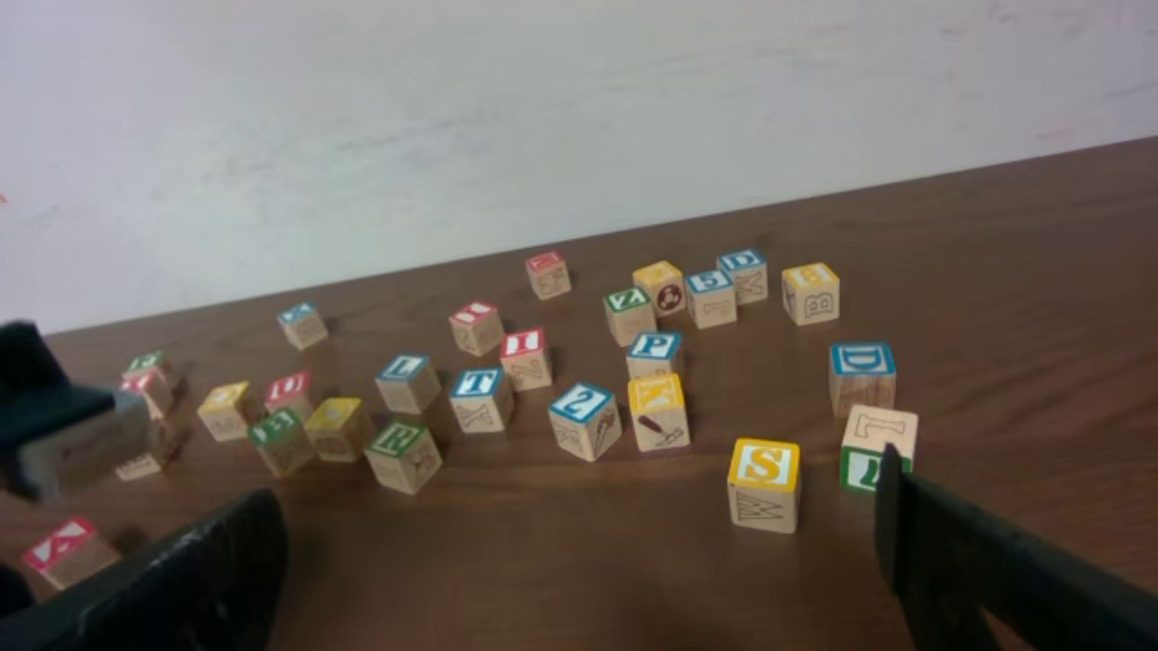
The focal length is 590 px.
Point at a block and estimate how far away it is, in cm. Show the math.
Position in the image: (766, 460)
Opposite edges: (759, 528), (769, 442)
Apparent span = √((769 − 759)² + (528 − 442)²) = 87 px
Actual span ≈ 4.1 cm
Depth = focal length × actual span ÷ apparent span = 590 × 4.1 ÷ 87 = 27.8 cm
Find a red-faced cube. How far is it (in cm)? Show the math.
Position in the image: (525, 358)
Opposite edges: (520, 334), (530, 387)
Apparent span = √((530 − 520)² + (387 − 334)²) = 54 px
Actual span ≈ 3.8 cm
Depth = focal length × actual span ÷ apparent span = 590 × 3.8 ÷ 54 = 41.5 cm
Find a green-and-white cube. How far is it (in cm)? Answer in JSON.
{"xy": [404, 454], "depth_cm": 34.1}
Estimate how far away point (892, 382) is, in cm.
31.0
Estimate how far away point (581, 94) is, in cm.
55.5
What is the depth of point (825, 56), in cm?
52.7
